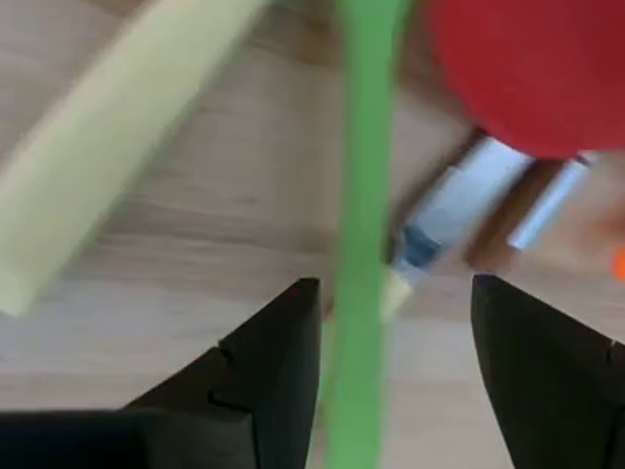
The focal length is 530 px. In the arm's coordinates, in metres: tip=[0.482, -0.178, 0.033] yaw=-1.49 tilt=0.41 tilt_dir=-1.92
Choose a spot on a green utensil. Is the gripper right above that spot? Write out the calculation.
Green utensil: pixel (364, 147)
Going straight down, the gripper lands at: (365, 256)
Offset right in the picture ≈ 0.000 m
Offset up in the picture ≈ 0.026 m
Picture right, in the arm's axes = (cos(yaw), sin(yaw)) = (cos(-1.49), sin(-1.49)) = (0.081, -0.997)
Picture up, in the arm's axes = (-sin(yaw), cos(yaw)) = (0.997, 0.081)
Move = offset right × picture right + offset up × picture up = 0.000 × (0.081, -0.997) + 0.026 × (0.997, 0.081) = (0.026, 0.002) m
New position = tip + move = (0.482, -0.178) + (0.026, 0.002) = (0.508, -0.176) m
Length of the move = √(0.026² + 0.002²) = 0.026 m
Lined up (within 0.02 m)? 0.026 ≥ 0.02, so no
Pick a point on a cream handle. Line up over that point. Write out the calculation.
Cream handle: pixel (111, 116)
Going straight down, the gripper lands at: (365, 256)
Offset right in the picture ≈ -0.046 m
Offset up in the picture ≈ 0.037 m
Picture right, in the arm's axes = (cos(yaw), sin(yaw)) = (cos(-1.49), sin(-1.49)) = (0.081, -0.997)
Picture up, in the arm's axes = (-sin(yaw), cos(yaw)) = (0.997, 0.081)
Move = offset right × picture right + offset up × picture up = -0.046 × (0.081, -0.997) + 0.037 × (0.997, 0.081) = (0.033, 0.049) m
New position = tip + move = (0.482, -0.178) + (0.033, 0.049) = (0.515, -0.129) m
Length of the move = √(0.033² + 0.049²) = 0.059 m
Lined up before moving (within 0.02 m)? 0.059 ≥ 0.02, so no
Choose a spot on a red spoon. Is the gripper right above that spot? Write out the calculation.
Red spoon: pixel (537, 38)
Going straight down, the gripper lands at: (365, 256)
Offset right in the picture ≈ 0.039 m
Offset up in the picture ≈ 0.045 m
Picture right, in the arm's axes = (cos(yaw), sin(yaw)) = (cos(-1.49), sin(-1.49)) = (0.081, -0.997)
Picture up, in the arm's axes = (-sin(yaw), cos(yaw)) = (0.997, 0.081)
Move = offset right × picture right + offset up × picture up = 0.039 × (0.081, -0.997) + 0.045 × (0.997, 0.081) = (0.048, -0.035) m
New position = tip + move = (0.482, -0.178) + (0.048, -0.035) = (0.530, -0.213) m
Length of the move = √(0.048² + (-0.035)²) = 0.059 m
Lined up (within 0.02 m)? 0.059 ≥ 0.02, so no
